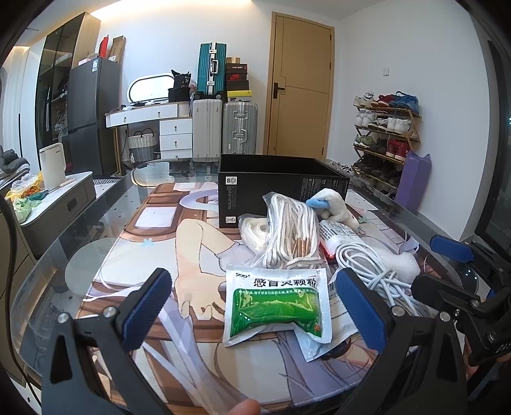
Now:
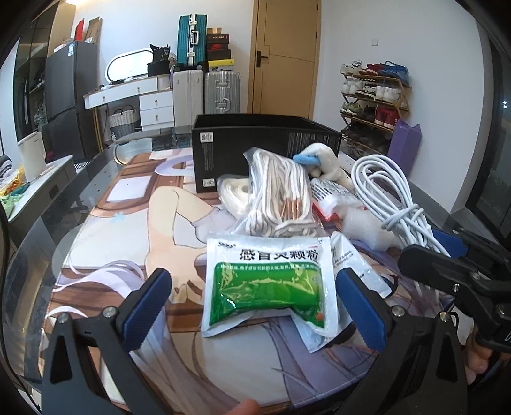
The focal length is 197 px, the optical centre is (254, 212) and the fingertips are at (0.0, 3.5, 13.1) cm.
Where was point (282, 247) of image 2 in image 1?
[287, 277]
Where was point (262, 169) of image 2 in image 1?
[278, 212]
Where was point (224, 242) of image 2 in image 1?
[240, 273]
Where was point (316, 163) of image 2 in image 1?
[326, 206]
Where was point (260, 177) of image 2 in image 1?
[276, 219]
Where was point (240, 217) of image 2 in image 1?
[259, 253]
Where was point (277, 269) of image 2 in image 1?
[283, 293]
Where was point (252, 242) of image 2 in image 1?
[263, 273]
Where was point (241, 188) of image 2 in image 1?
[259, 227]
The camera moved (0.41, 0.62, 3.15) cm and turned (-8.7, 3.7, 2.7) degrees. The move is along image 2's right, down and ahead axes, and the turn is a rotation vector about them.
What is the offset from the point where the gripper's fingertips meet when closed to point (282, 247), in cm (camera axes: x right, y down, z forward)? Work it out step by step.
In image 1: (287, 277)
Lens distortion: small
Without the rotation = (287, 277) rotated by (8.7, -3.7, -2.7) degrees = (275, 244)
Parallax in x = 275 − 282 = -7 px, too small to triangulate
Estimated depth ≈ 12.3 cm
Right of the camera = (x − centre x) × depth / focal length = (282 − 254) × 12.3 / 197 = 1.7 cm
Down from the camera = (y − centre y) × depth / focal length = (247 − 212) × 12.3 / 197 = 2.2 cm
Offset = (right, down, depth) − fingertips = (1.7, 2.2, 12.3) − (0.0, 3.5, 13.1) = (1.7, -1.3, -0.8) cm
Between the fingers? maybe
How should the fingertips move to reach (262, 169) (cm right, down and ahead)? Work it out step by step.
In image 1: (278, 212)
Lens distortion: too large to triangulate
Estimated depth ≈ 16.3 cm
Right of the camera = (x − centre x) × depth / focal length = (262 − 254) × 16.3 / 197 = 0.7 cm
Down from the camera = (y − centre y) × depth / focal length = (169 − 212) × 16.3 / 197 = -3.6 cm
Offset = (right, down, depth) − fingertips = (0.7, -3.6, 16.3) − (0.0, 3.5, 13.1) = (0.7, -7.1, 3.2) cm
Between the fingers? no
